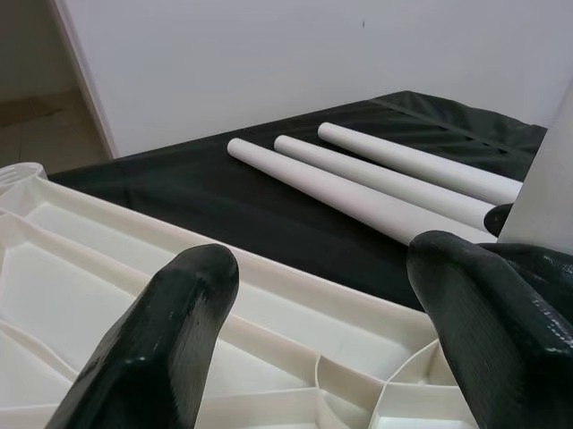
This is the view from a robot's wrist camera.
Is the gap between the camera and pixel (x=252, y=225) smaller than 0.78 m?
yes
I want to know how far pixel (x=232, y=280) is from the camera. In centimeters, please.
9.3 cm.
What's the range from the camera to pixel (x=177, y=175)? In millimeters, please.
Pixel (x=177, y=175) sits about 467 mm away.
